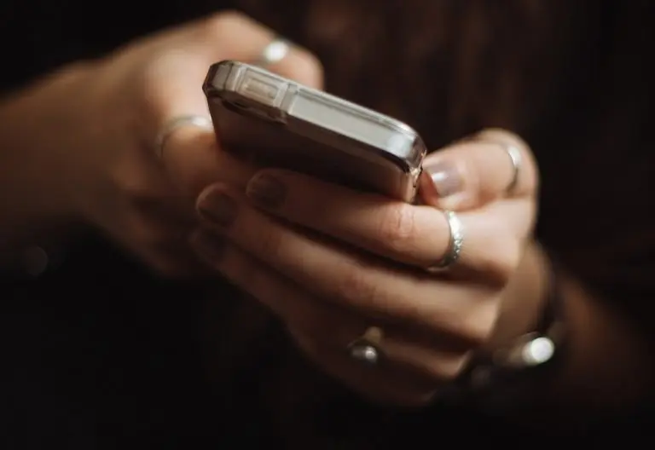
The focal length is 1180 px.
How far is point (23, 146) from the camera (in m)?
0.570
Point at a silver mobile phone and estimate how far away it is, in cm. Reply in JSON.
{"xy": [312, 132], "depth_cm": 34.9}
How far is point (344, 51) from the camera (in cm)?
55.0
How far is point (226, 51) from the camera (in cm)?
48.9
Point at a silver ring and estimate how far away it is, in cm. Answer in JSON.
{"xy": [453, 241], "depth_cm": 40.9}
